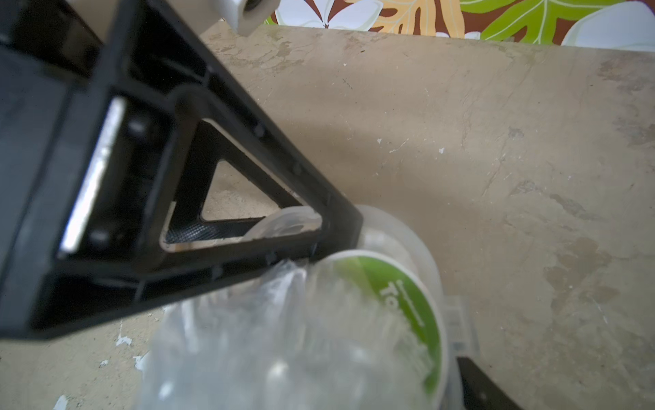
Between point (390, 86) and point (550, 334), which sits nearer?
point (550, 334)

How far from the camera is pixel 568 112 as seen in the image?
0.882 ft

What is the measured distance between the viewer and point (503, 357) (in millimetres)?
170

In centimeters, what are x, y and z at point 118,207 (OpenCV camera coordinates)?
(-4.5, 0.1, 4.9)

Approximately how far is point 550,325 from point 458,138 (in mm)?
186

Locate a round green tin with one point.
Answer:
[400,302]

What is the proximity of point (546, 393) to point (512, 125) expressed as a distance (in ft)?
0.81

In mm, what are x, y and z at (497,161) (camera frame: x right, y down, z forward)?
(186, -43, 250)

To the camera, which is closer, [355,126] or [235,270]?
[235,270]

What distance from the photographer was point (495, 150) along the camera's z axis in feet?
0.84

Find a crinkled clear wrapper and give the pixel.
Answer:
[248,337]

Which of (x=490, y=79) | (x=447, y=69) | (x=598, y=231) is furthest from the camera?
(x=447, y=69)

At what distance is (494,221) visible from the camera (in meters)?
0.22

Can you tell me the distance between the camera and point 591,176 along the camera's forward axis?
22.8 cm

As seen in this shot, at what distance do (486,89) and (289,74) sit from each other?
0.951 ft

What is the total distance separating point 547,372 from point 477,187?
14.8cm

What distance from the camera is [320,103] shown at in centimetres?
33.6

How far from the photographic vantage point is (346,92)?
1.114 feet

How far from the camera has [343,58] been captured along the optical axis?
0.38 m
